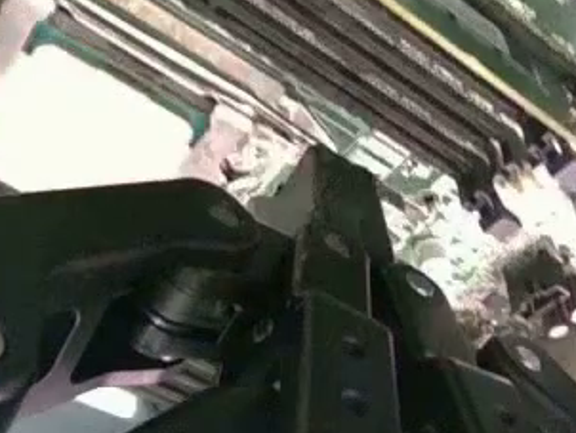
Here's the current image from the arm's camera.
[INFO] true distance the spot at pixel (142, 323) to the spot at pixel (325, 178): 0.051 meters
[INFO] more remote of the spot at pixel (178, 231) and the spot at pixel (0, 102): the spot at pixel (0, 102)
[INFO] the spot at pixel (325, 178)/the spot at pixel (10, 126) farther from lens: the spot at pixel (10, 126)
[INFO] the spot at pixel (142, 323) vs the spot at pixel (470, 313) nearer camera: the spot at pixel (142, 323)
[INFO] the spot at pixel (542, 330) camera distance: 0.217 meters
